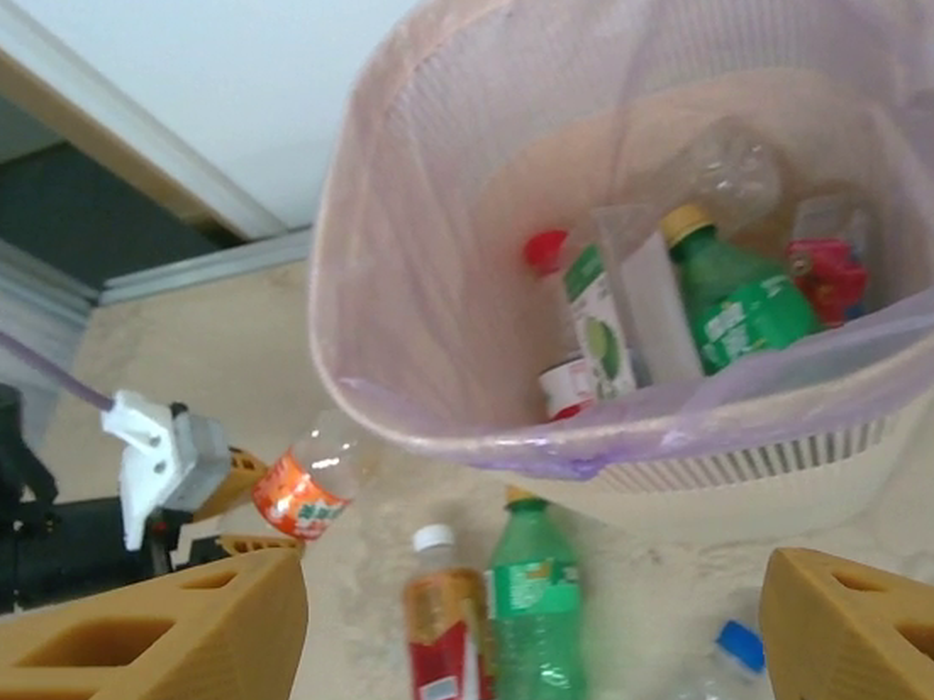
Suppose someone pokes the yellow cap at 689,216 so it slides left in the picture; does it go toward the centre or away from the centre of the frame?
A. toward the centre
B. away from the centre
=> A
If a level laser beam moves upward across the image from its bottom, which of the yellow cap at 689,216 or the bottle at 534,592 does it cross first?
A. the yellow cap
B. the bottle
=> B
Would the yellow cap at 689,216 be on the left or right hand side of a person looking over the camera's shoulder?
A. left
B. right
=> B
